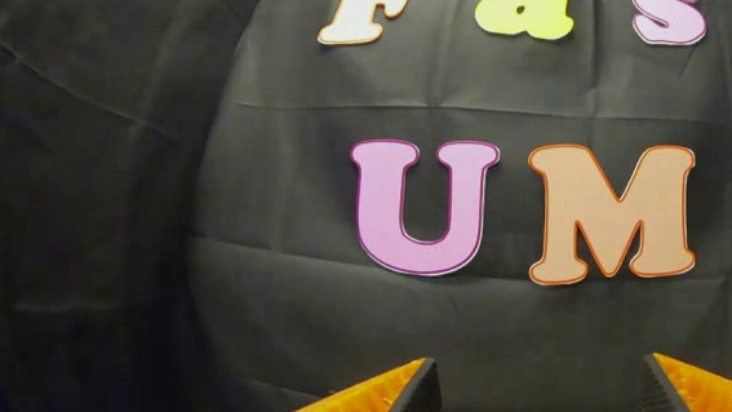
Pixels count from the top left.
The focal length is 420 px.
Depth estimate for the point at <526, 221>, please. Roughly 71.3 centimetres from the viewpoint.
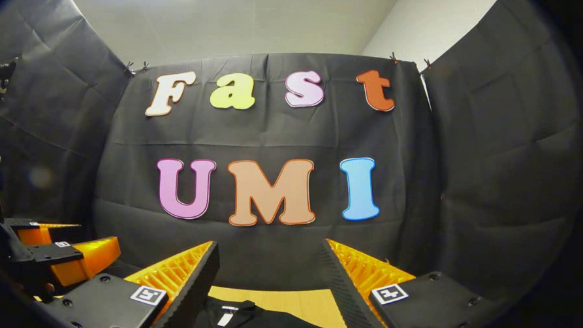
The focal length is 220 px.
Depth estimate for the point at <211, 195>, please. Roughly 85.5 centimetres from the viewpoint.
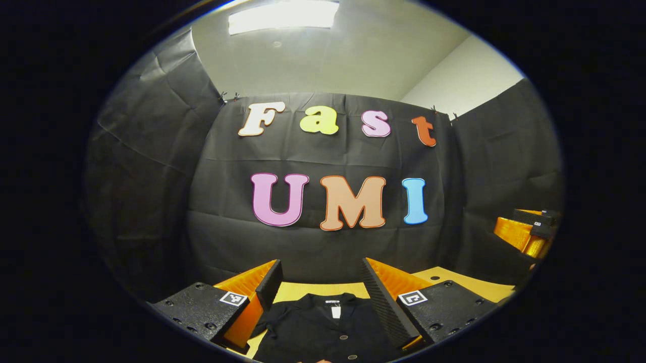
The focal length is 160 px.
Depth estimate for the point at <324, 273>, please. Roughly 67.5 centimetres from the viewpoint.
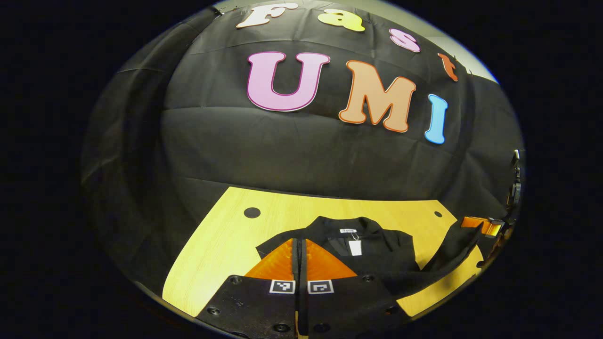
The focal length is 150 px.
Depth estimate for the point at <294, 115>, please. Roughly 49.3 centimetres from the viewpoint.
